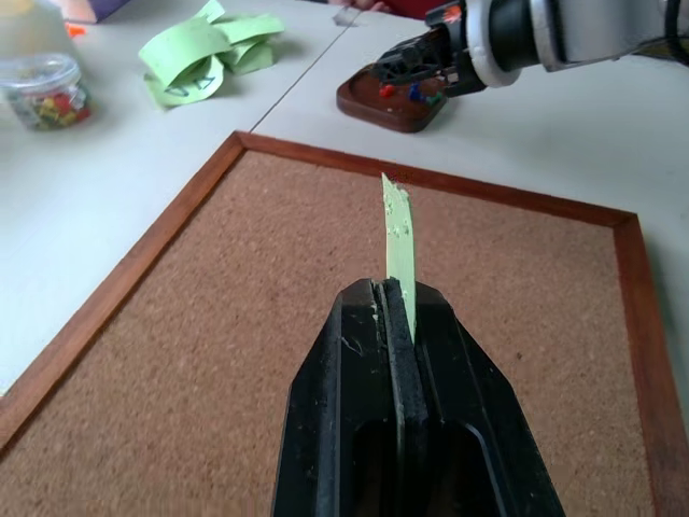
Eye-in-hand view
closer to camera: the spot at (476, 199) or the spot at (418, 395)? the spot at (418, 395)
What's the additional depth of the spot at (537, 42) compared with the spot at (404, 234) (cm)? approx. 15.0 centimeters
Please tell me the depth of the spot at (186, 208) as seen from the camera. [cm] approx. 27.6 centimeters
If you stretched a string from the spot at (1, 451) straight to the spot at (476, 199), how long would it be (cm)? approx. 28.6 centimeters
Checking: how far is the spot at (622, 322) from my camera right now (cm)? approx. 22.3 centimeters
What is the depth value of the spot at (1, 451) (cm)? approx. 17.6 centimeters
